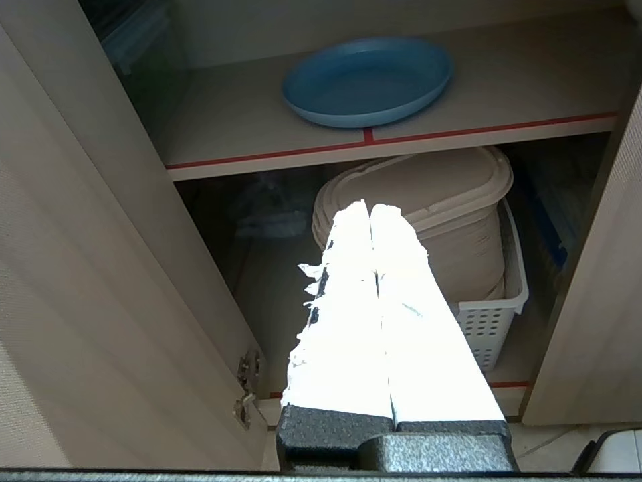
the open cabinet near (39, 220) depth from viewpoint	12 in
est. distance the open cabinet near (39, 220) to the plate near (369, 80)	15 in
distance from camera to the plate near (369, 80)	21 in
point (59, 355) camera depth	12 in
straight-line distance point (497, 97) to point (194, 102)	15 in
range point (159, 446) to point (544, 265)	22 in
